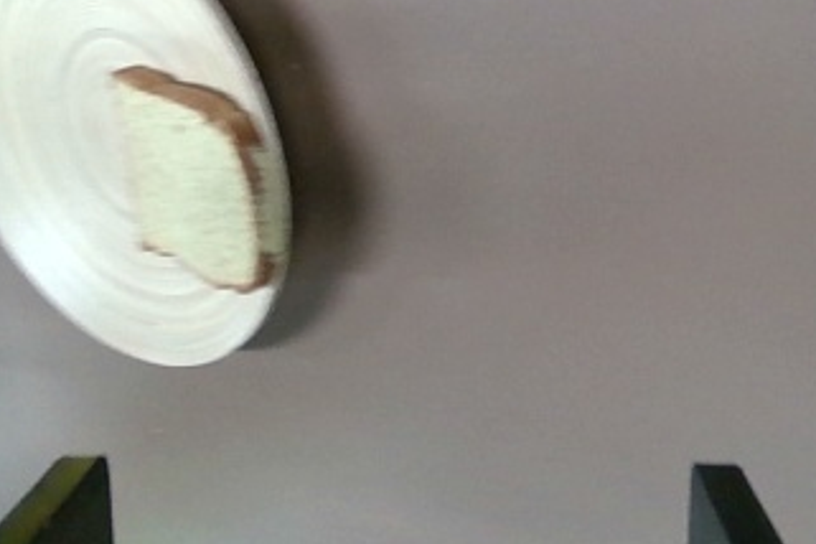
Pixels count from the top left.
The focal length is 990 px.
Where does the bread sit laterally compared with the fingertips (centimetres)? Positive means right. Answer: -14.1
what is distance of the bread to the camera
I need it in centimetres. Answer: 54.3
